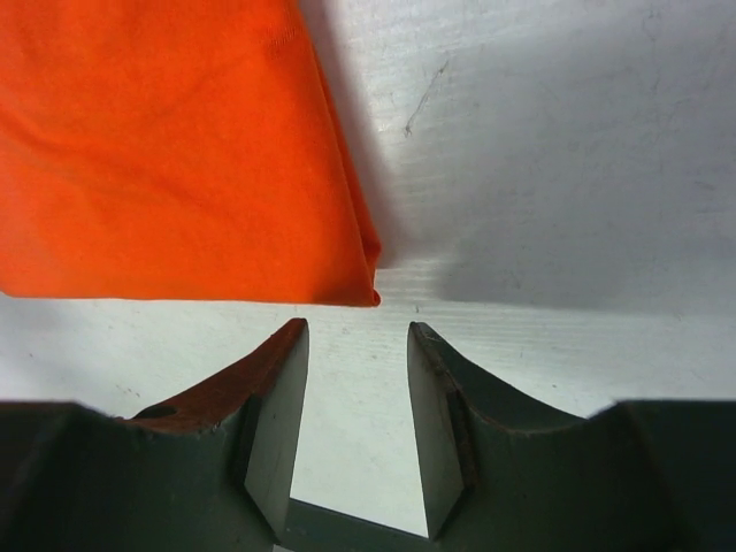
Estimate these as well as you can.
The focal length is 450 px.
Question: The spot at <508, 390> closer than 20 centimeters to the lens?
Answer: yes

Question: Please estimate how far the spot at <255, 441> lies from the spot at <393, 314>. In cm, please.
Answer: 10.4 centimeters

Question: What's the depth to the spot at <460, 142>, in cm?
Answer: 11.9 centimeters

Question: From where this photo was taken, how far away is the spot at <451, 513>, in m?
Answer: 0.077 meters

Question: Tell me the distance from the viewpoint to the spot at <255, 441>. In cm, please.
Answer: 7.6 centimeters

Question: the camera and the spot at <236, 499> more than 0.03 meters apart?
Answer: yes

